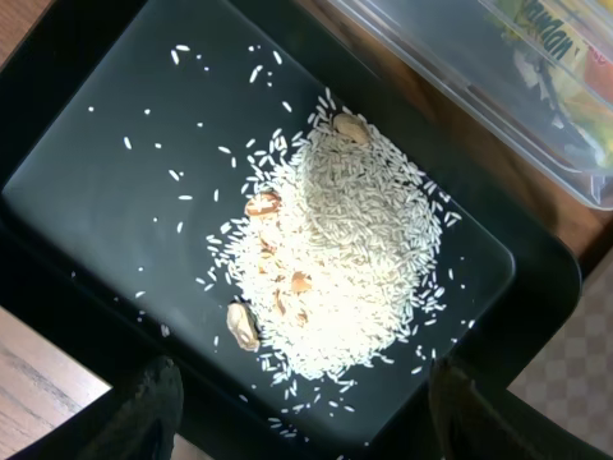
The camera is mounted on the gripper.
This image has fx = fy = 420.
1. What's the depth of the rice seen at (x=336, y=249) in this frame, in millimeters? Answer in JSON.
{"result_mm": 225}
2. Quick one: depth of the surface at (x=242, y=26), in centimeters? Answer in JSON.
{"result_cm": 21.3}
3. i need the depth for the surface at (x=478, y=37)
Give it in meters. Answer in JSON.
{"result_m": 0.196}
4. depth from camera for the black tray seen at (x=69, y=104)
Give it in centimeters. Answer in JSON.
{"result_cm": 21.1}
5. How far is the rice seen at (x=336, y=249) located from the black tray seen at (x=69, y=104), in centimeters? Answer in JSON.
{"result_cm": 15.8}
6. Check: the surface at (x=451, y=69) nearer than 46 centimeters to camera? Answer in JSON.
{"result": true}
